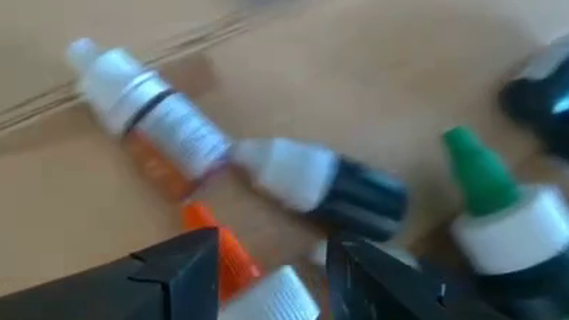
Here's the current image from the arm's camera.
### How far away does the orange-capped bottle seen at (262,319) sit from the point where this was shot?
106 mm.

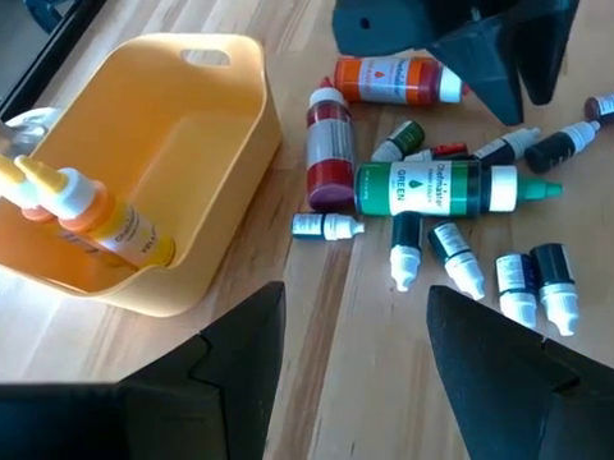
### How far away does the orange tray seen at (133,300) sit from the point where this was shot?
249 mm.

